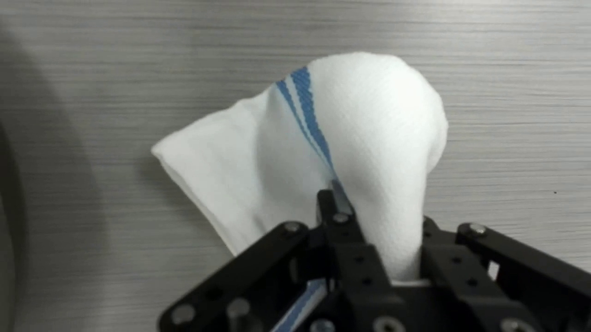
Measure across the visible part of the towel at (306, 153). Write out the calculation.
Actual size ≈ 12.0 cm
Edge pixels: (173, 132), (428, 173)
Size in the image = √((428 − 173)² + (173 − 132)²) = 258 px
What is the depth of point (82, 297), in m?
0.199
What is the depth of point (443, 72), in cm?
18.2
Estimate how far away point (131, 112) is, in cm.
17.3
